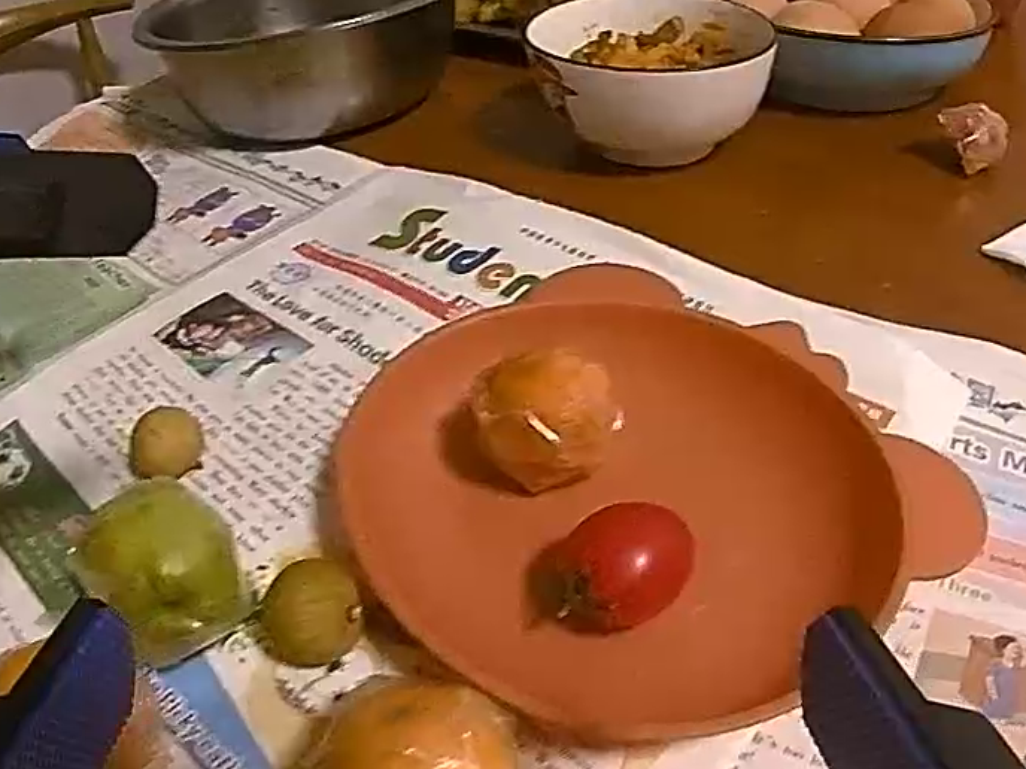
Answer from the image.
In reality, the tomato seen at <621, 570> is 38 mm wide.
